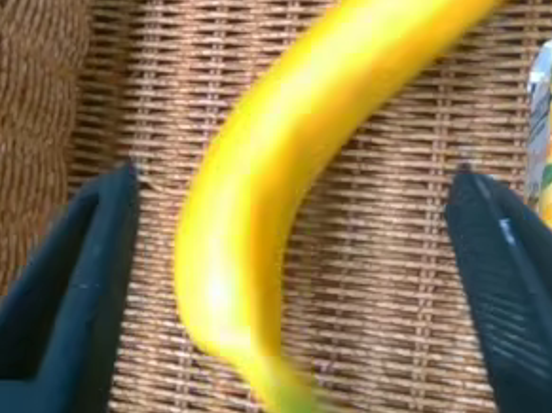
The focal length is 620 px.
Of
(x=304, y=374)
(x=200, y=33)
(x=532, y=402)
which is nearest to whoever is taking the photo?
(x=532, y=402)

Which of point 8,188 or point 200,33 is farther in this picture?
point 200,33

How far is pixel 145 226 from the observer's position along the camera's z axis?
0.797ft

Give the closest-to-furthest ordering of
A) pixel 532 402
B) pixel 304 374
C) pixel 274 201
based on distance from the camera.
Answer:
pixel 532 402 < pixel 274 201 < pixel 304 374

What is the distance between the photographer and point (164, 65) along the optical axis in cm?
25.1

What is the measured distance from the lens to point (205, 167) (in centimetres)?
20.7

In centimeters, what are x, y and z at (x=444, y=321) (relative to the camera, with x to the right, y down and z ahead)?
(5.9, 4.0, 21.9)

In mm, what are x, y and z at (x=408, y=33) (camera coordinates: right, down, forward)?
(44, -57, 208)

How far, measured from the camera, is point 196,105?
246mm

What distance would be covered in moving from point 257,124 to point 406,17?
6.1 cm

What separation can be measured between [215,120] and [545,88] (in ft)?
0.389

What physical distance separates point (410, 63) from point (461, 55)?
0.096ft

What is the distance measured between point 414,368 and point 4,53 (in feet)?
0.585

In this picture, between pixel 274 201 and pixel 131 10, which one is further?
pixel 131 10

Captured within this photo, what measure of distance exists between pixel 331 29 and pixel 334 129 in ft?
0.112

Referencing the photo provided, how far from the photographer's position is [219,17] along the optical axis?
249 mm

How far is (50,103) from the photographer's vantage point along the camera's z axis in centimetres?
23.2

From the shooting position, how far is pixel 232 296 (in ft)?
0.617

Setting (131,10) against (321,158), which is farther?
(131,10)

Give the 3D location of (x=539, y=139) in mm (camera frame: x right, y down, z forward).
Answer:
(79, -20, 190)

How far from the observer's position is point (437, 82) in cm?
23.1

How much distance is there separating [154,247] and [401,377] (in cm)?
10.5

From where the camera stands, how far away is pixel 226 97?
0.245 metres
